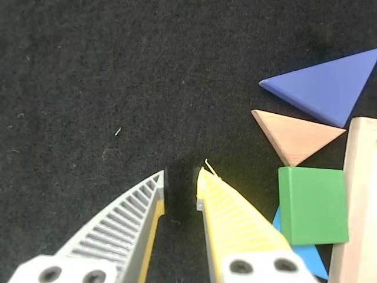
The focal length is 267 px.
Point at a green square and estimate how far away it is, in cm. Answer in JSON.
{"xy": [312, 203], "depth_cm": 12.9}
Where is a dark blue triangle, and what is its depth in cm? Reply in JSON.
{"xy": [324, 89], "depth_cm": 13.7}
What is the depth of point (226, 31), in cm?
14.0
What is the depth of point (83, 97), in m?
0.134
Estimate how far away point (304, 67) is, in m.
0.142
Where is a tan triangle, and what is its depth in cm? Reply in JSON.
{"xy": [294, 136], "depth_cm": 13.3}
